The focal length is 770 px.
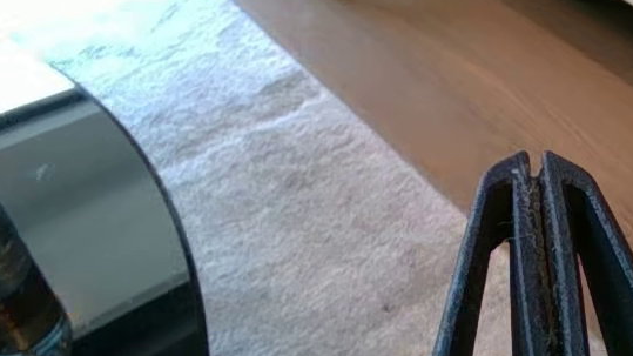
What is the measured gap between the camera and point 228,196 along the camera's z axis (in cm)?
116.6

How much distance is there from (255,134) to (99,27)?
0.443 meters

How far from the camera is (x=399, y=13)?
1.497 metres

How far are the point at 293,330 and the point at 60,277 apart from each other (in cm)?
51.7

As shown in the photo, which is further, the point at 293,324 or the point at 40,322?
the point at 293,324

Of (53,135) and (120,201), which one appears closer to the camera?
(120,201)

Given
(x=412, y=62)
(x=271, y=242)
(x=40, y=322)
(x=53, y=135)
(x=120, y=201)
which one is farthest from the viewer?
(x=412, y=62)

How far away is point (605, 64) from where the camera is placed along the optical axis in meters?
1.331

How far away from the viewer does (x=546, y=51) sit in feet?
4.511

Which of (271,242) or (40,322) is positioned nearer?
(40,322)

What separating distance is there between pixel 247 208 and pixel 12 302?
665mm

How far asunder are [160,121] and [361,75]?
341mm

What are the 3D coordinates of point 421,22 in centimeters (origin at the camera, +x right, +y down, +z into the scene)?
(20.1, -29.3, 146.7)

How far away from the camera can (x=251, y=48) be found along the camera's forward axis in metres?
1.436

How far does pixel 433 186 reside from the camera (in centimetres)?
114.9

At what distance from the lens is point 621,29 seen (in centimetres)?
140.3

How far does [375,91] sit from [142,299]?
90.7 cm

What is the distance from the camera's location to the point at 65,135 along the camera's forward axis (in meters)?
0.584

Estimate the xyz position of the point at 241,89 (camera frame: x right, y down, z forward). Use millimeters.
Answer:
(-120, -146, 1352)

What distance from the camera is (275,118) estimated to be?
1288mm

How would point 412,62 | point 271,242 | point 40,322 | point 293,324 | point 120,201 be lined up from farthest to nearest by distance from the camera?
point 412,62 > point 271,242 > point 293,324 > point 120,201 > point 40,322

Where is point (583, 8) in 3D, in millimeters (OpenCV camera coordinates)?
(524, -335, 1463)

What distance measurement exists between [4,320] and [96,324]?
5.6 centimetres
